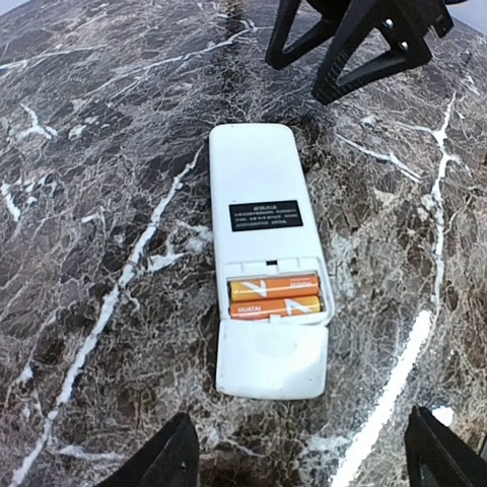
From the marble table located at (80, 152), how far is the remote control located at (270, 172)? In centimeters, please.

roughly 13 cm

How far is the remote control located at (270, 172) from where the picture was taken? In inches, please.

roughly 8 in

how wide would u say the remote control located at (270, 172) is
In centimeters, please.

roughly 5 cm

